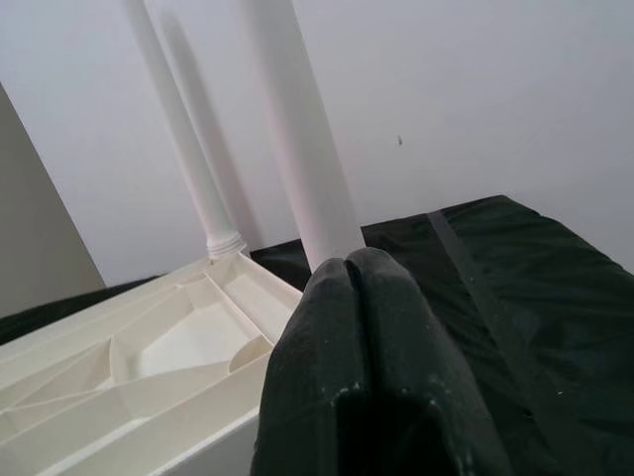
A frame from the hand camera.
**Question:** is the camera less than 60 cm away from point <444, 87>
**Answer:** yes

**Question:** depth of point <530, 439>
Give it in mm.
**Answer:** 179 mm

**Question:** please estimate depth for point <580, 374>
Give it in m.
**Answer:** 0.207 m

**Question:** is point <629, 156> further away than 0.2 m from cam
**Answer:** yes

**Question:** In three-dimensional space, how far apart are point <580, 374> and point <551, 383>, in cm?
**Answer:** 1.6 cm

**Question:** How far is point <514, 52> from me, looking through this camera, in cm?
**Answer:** 44.0 cm

